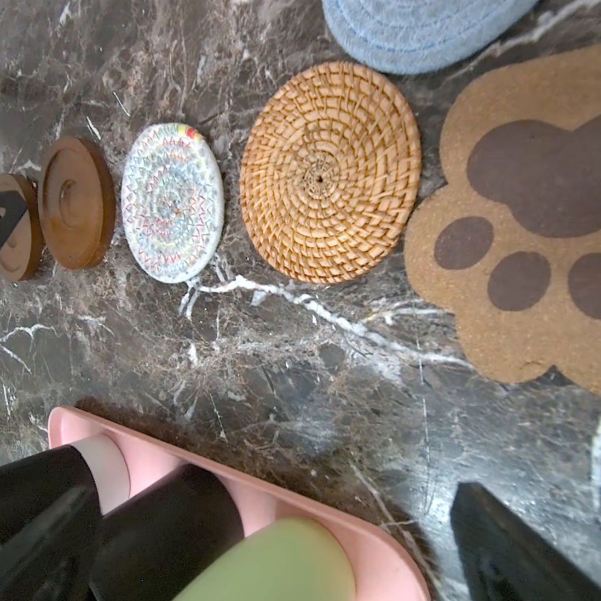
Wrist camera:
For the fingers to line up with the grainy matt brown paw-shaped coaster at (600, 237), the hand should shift 12 cm right.
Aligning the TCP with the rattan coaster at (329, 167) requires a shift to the right.
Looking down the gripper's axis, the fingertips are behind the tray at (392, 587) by 5 cm.
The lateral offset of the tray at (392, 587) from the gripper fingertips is 6 cm right.
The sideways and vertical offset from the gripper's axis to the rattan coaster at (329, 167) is 3 cm right and 6 cm up.
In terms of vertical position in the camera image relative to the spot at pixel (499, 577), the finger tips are further up.
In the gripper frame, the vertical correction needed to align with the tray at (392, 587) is 13 cm down.
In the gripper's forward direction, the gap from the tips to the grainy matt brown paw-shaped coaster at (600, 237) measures 7 cm.
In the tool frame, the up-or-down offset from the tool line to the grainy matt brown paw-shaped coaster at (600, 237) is 4 cm up.
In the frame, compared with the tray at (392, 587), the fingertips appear higher.
